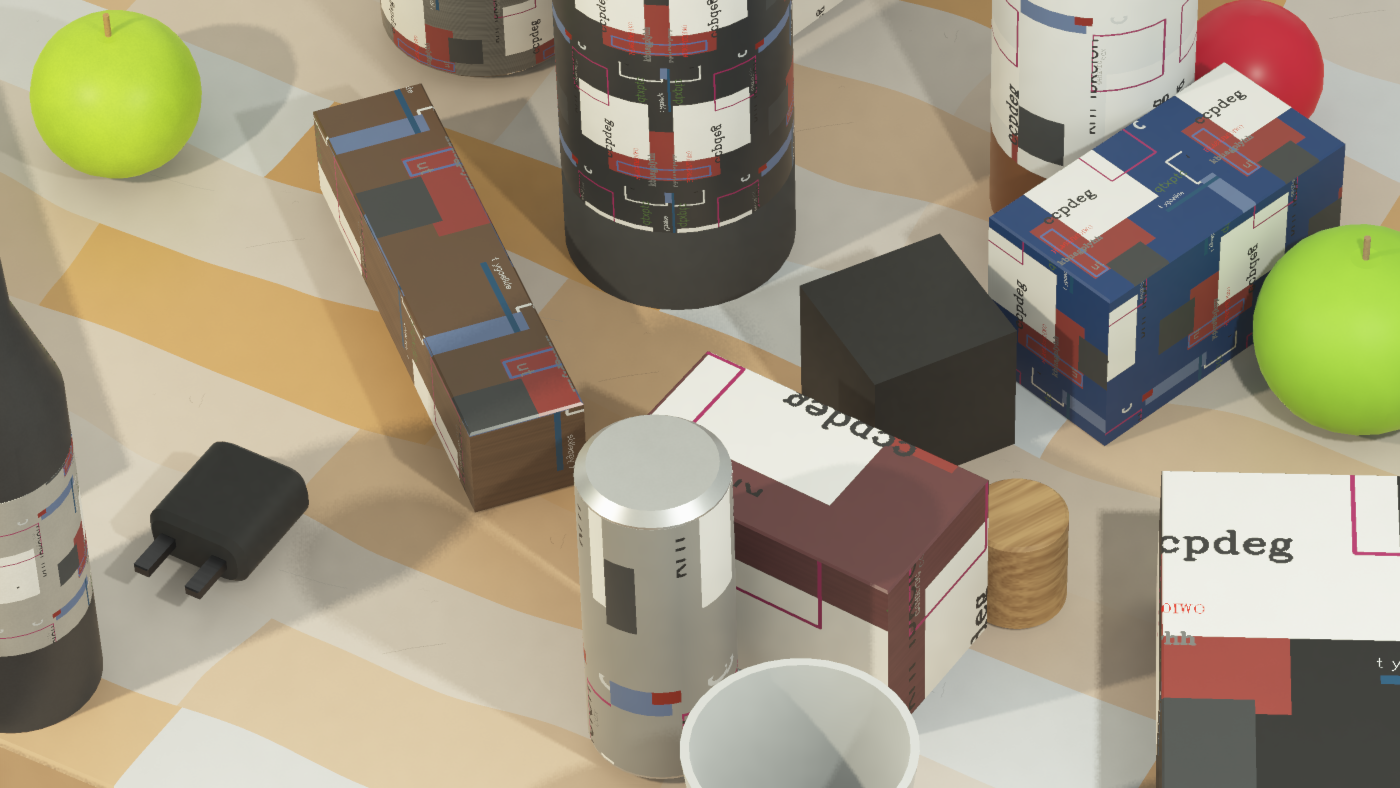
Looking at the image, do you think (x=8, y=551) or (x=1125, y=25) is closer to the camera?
(x=8, y=551)

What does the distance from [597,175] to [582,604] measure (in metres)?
0.228

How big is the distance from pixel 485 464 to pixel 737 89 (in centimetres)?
16.5

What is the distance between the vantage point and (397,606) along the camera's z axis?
2.126 metres

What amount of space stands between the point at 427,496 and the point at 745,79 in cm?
19.1

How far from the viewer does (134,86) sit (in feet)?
7.371

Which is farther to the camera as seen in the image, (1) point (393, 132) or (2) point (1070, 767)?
(1) point (393, 132)

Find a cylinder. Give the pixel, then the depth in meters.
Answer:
(1026, 553), 2.082 meters

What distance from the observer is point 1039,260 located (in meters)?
2.143

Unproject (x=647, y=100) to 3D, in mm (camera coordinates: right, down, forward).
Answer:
(-19, -106, 2156)

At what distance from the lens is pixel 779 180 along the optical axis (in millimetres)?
2213

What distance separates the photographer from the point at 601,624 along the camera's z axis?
2.015 meters

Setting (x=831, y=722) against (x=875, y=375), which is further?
(x=875, y=375)

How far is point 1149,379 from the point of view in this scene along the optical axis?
2.169 m

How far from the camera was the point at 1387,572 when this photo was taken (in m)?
2.035

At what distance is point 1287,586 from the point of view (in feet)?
6.667

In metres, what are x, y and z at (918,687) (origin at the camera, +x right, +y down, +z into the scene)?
(0.076, 0.103, 2.078)

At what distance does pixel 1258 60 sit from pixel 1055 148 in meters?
0.095
